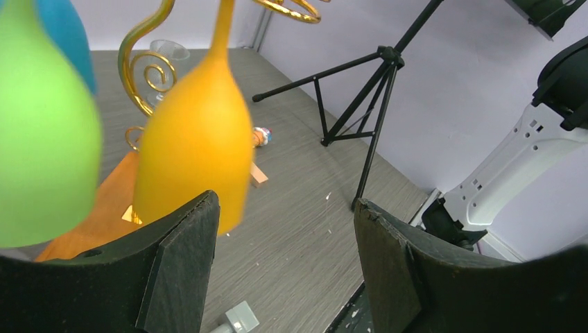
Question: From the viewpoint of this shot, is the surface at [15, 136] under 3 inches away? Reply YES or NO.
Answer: NO

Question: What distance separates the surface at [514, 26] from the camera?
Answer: Around 24.0 inches.

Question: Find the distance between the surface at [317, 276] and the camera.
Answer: That's 18.2 inches.

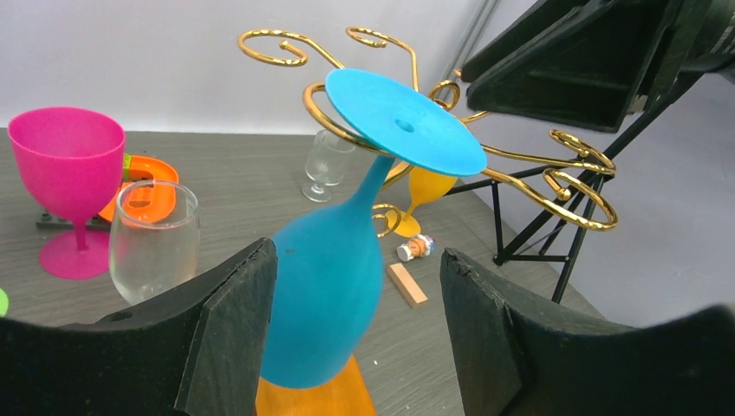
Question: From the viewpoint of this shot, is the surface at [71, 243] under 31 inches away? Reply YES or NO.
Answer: YES

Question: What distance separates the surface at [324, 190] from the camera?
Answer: Around 26.5 inches.

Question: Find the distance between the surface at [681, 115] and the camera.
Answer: That's 25.3 inches.

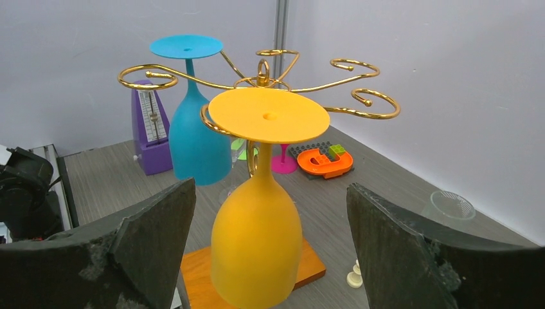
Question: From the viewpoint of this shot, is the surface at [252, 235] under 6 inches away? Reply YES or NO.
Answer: NO

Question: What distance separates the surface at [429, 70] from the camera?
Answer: Around 24.8 inches.

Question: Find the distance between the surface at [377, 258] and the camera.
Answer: That's 4.1 inches.

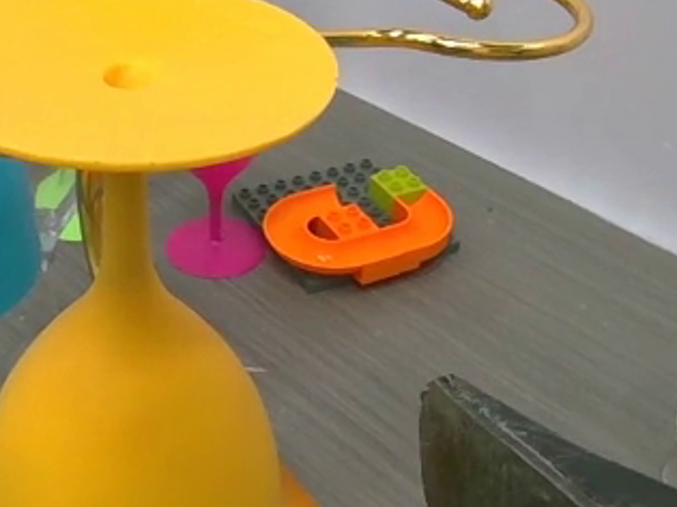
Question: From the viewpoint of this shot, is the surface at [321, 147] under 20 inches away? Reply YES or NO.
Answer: NO

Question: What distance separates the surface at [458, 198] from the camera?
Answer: Around 30.8 inches.

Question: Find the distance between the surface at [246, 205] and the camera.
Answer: That's 28.9 inches.

